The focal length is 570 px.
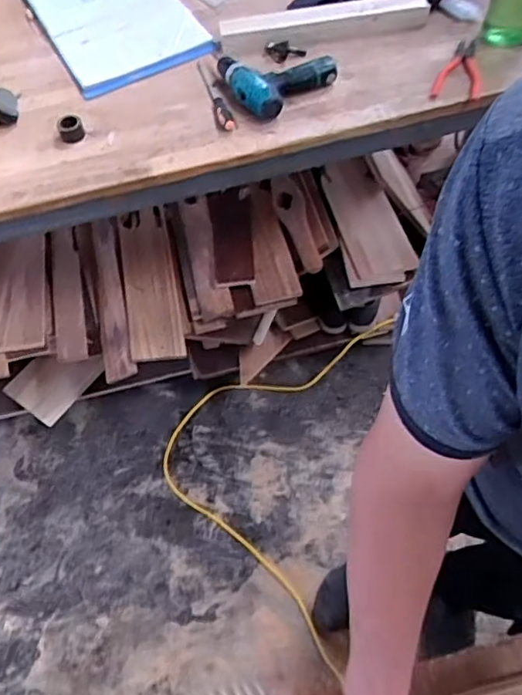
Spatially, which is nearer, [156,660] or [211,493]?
[156,660]

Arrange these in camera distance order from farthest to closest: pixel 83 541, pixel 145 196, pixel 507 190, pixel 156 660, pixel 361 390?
pixel 361 390, pixel 83 541, pixel 156 660, pixel 145 196, pixel 507 190

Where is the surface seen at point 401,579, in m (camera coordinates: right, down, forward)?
(0.115, 0.191, 0.471)

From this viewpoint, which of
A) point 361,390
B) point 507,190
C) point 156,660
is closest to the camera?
point 507,190

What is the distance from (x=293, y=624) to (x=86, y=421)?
78.5 centimetres

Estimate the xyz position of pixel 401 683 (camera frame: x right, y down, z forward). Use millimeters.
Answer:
(119, 286, 488)

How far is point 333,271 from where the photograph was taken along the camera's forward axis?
51.99 inches

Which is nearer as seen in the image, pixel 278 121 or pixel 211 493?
pixel 278 121

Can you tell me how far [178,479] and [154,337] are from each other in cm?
43.8

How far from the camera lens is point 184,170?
105.0 centimetres

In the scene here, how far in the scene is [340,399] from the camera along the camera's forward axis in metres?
1.627

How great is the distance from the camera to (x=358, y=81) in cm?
114.8

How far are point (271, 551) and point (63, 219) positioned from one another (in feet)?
2.994

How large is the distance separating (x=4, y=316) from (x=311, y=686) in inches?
42.83

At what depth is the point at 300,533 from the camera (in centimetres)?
143.1

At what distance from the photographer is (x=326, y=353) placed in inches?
63.18

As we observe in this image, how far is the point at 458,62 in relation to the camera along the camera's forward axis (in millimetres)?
1168

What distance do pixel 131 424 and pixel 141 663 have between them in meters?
0.608

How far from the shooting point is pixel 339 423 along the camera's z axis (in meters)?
1.585

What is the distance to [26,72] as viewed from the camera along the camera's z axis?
119.3cm

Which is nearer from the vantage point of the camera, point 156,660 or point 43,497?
point 156,660

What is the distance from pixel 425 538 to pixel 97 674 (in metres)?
1.143

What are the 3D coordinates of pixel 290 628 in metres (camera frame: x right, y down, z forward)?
(0.069, 0.655, 1.327)
